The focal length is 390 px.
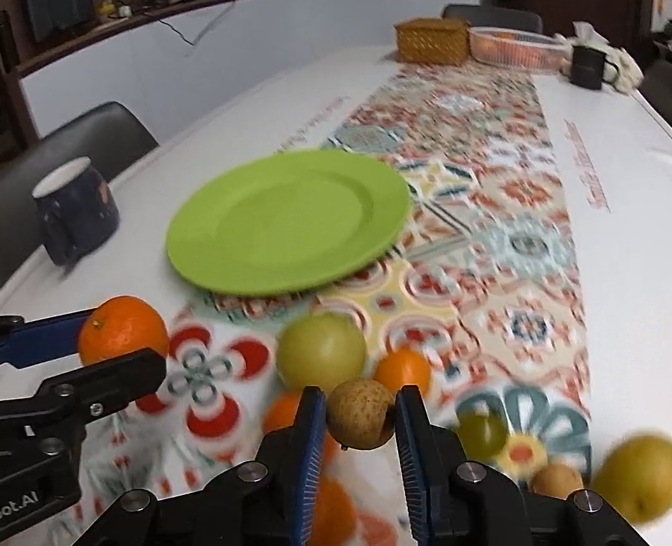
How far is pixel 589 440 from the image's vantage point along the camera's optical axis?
0.168 metres

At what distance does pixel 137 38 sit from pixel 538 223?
1192 millimetres

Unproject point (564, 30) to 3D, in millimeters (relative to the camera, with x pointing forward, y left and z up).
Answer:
(1663, -1276, 1423)

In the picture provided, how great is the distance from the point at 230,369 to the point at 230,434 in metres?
0.046

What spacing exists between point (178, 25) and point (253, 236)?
1155 mm

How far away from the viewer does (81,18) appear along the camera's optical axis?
95.7 cm

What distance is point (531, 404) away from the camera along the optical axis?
19.3 cm

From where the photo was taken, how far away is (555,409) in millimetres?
187

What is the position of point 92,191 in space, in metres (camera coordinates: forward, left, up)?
(0.346, 0.253, 0.087)

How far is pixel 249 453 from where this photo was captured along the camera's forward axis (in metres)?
0.194

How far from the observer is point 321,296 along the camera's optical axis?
277 mm

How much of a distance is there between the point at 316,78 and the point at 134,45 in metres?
0.642

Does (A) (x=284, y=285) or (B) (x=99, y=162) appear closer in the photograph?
(A) (x=284, y=285)

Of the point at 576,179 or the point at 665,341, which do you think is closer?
the point at 665,341

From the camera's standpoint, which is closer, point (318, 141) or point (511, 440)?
point (511, 440)

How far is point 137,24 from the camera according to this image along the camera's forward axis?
90.0cm

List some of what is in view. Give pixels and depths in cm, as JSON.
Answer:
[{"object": "small green fruit", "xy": [483, 429], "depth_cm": 16.6}, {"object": "green apple", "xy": [321, 351], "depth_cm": 19.1}, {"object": "yellow-green pear", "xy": [639, 475], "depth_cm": 11.4}, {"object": "small brown fruit", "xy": [361, 413], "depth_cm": 11.0}]

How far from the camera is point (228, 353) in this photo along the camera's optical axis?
24.8cm
